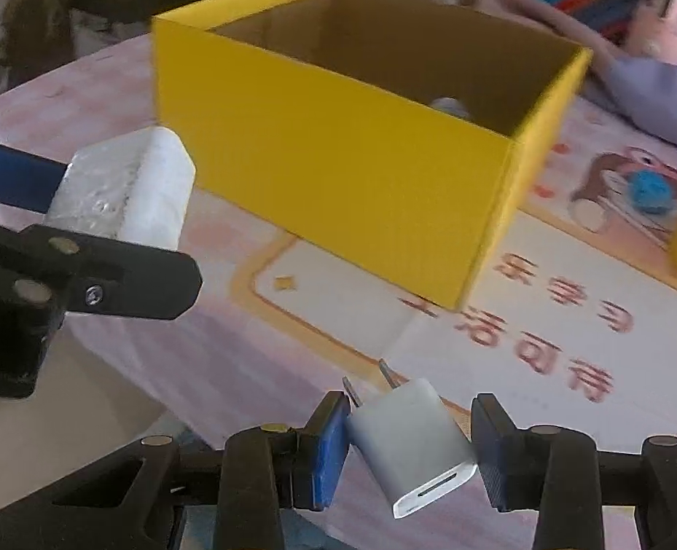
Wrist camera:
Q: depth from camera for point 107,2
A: About 66.2 cm.
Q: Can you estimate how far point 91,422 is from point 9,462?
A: About 20.2 cm.
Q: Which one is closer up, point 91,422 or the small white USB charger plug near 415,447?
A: The small white USB charger plug near 415,447.
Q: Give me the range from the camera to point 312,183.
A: About 30.8 cm.
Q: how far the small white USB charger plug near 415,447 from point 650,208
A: About 39.1 cm.
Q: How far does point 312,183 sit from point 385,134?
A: About 6.2 cm.
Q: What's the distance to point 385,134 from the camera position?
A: About 26.1 cm.
